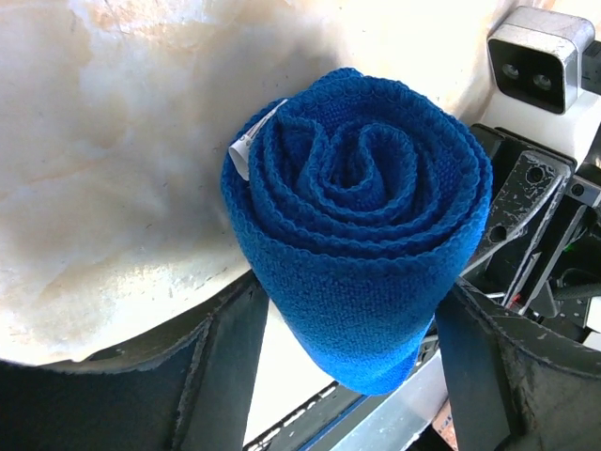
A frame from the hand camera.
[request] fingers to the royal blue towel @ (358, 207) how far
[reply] Estimated at 6.2cm.
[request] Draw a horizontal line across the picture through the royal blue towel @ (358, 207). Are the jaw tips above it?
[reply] No.
